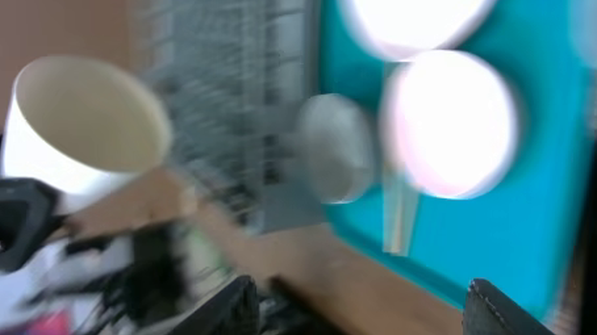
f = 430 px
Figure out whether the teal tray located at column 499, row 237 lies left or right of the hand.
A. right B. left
A
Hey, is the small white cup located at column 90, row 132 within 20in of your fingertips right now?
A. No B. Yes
B
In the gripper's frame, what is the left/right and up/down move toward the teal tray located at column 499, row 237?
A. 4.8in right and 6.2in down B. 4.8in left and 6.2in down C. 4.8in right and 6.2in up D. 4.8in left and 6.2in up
A
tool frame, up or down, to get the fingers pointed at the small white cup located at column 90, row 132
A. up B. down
B
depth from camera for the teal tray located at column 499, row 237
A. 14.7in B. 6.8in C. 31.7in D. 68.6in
A
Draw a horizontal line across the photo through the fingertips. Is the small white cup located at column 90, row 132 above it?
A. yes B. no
A
